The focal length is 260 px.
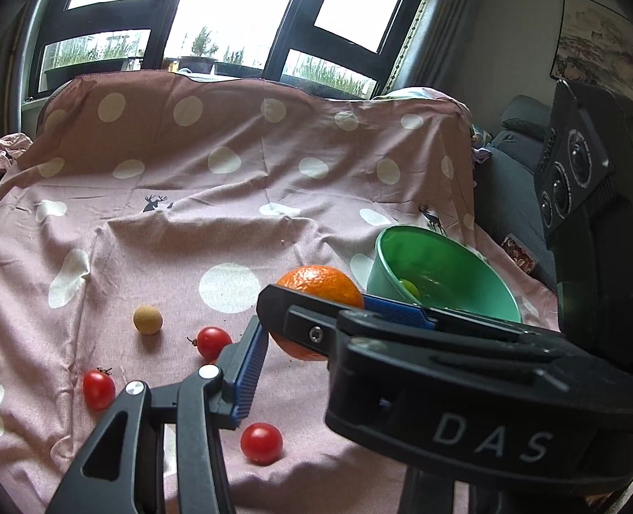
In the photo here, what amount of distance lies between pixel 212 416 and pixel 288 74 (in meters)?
1.440

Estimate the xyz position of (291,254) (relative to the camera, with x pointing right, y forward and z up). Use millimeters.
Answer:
(-31, 326, 3)

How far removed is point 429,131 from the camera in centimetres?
62.3

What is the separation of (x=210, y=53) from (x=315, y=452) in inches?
56.21

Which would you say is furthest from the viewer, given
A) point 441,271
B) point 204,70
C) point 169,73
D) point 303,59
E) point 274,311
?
point 303,59

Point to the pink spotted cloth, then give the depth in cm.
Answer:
[234,218], 31.6 cm

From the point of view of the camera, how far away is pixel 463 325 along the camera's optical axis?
10.4 centimetres

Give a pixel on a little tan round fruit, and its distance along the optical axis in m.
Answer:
(147, 319), 0.182 m

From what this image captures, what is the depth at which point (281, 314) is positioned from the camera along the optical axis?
0.312 feet

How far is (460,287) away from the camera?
13.72 inches

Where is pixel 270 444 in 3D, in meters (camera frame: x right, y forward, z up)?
(-0.030, 0.135, -0.122)

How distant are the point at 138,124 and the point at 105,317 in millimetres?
441

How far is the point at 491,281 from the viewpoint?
308mm

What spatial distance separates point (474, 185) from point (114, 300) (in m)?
0.932

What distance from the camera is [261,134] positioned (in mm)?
521

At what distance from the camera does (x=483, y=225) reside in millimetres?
683

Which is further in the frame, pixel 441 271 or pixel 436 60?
pixel 436 60

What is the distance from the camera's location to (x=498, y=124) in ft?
3.002

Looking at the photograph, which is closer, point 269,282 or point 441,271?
point 269,282
